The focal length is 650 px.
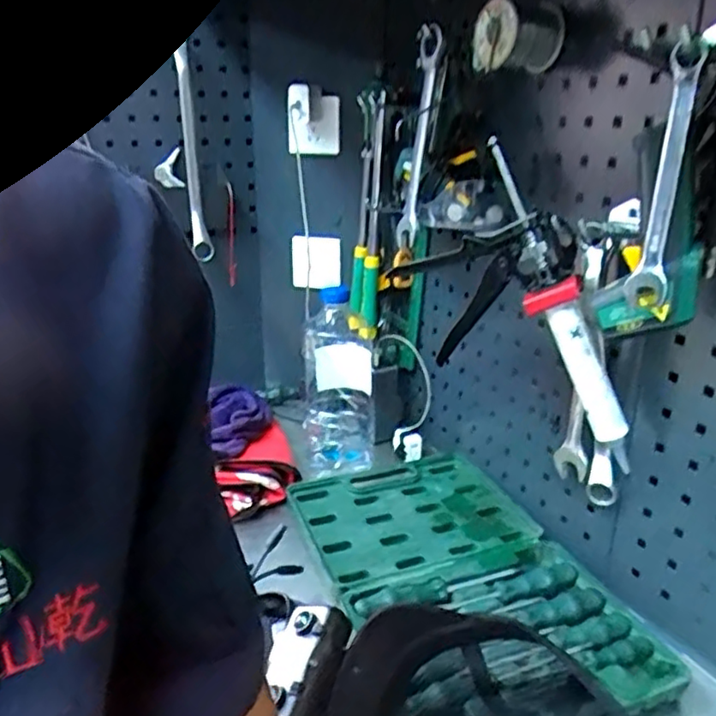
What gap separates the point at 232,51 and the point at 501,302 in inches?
22.44

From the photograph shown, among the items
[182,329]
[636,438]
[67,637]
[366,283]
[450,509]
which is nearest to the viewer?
[67,637]

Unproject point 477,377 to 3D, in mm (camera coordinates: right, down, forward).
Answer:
(162, 26, 879)

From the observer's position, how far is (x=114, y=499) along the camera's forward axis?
0.700 ft

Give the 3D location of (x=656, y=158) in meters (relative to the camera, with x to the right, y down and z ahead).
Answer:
(0.215, -0.144, 0.466)

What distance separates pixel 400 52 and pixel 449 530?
59.3 centimetres

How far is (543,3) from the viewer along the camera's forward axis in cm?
61.3

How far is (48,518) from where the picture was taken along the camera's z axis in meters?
0.202

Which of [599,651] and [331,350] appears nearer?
[599,651]

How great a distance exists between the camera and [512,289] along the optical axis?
79.5 centimetres

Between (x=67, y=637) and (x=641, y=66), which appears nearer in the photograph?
(x=67, y=637)

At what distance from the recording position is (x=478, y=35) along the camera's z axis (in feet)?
2.102

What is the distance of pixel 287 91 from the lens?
0.975m

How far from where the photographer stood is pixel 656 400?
0.630 metres

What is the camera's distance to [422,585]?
0.683 m

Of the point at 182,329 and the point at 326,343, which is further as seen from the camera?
the point at 326,343

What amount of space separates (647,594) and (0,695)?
64.4 centimetres

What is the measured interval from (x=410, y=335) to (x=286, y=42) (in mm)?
472

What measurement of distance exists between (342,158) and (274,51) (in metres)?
0.181

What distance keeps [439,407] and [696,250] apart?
1.637 ft

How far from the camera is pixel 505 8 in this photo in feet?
1.937

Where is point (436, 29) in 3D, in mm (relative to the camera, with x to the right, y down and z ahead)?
(83, -349, 689)

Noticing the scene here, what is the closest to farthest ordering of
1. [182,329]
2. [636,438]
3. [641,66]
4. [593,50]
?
[182,329] → [641,66] → [593,50] → [636,438]
